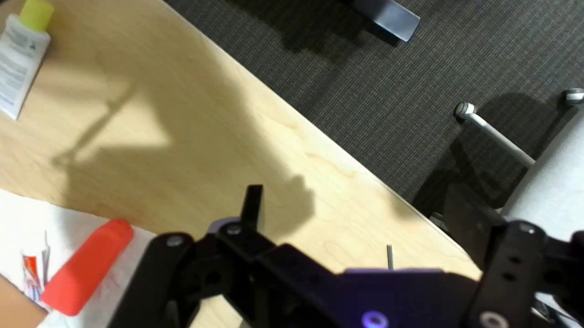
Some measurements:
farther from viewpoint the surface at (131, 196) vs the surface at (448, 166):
The surface at (448, 166).
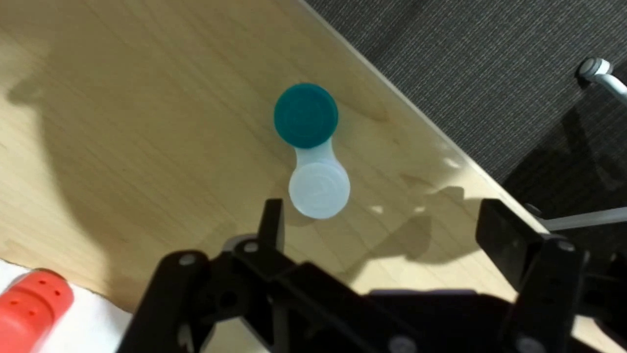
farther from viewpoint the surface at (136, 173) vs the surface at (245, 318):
The surface at (136, 173).
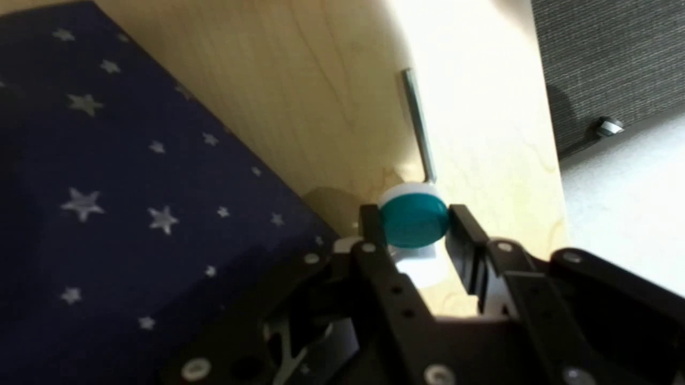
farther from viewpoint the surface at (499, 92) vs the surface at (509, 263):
The surface at (499, 92).
